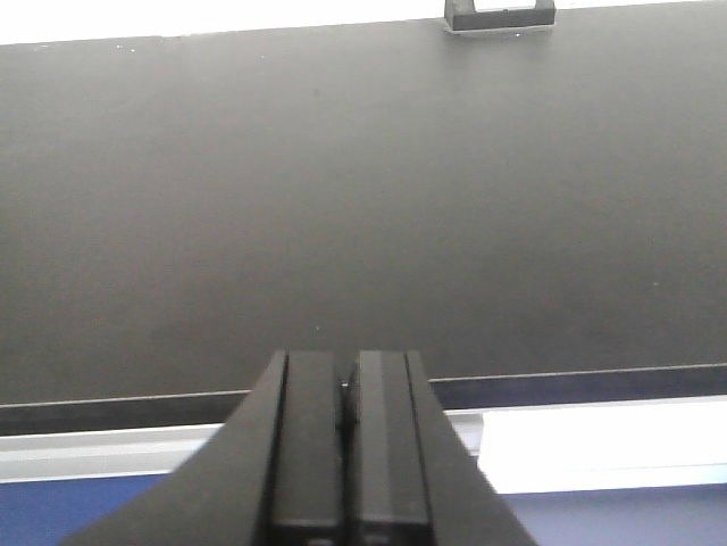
1. which is nearer, pixel <47, 294> or pixel <476, 515>
A: pixel <476, 515> B: pixel <47, 294>
A
2. which is nearer, pixel <404, 422> or pixel <424, 356>
A: pixel <424, 356> B: pixel <404, 422>
B
3. which is nearer, pixel <181, 323> or pixel <278, 224>
A: pixel <278, 224> B: pixel <181, 323>
B
4. Say the depth of pixel <168, 265>.
A: 252.9 centimetres B: 70.1 centimetres C: 36.9 centimetres D: 133.1 centimetres
C
5. Please compute the straight-line distance between pixel <424, 356> and pixel <404, 422>.
A: 30.1 centimetres B: 20.0 centimetres
B
